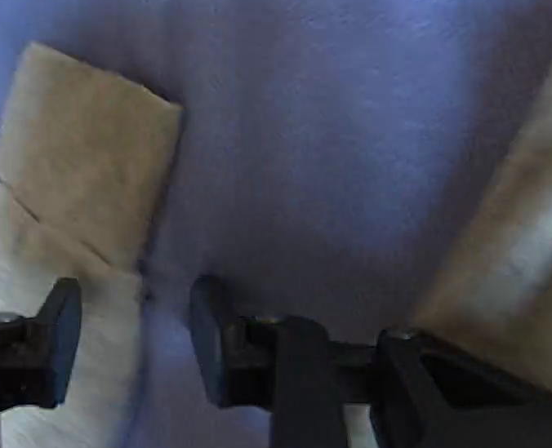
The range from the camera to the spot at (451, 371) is 8.7 cm.
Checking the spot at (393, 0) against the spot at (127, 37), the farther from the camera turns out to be the spot at (127, 37).
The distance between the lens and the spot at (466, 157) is 10.7 cm.
